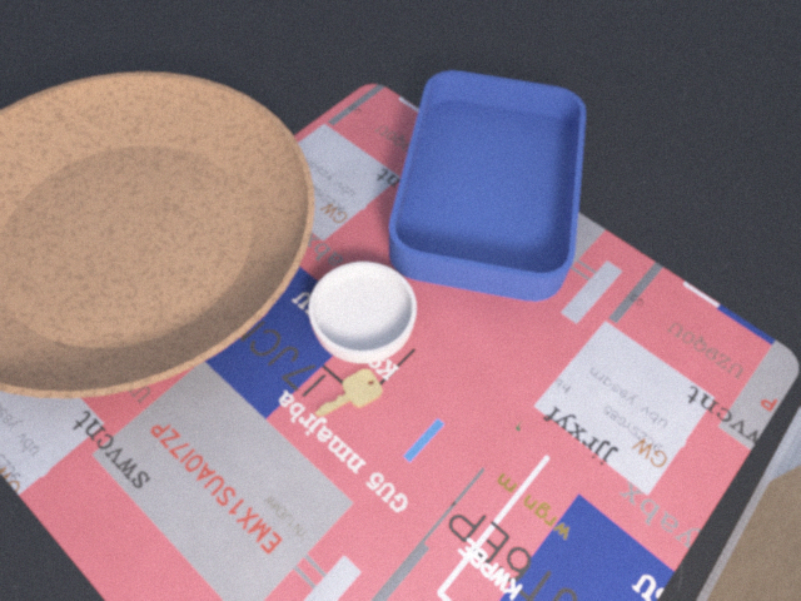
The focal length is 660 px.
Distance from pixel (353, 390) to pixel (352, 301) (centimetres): 6.6 centimeters
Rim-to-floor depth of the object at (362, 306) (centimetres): 1.3 centimeters
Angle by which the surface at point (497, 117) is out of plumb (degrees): 90°
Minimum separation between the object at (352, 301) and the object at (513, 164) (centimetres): 0.9 centimeters
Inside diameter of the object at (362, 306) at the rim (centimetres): 6.5 centimeters
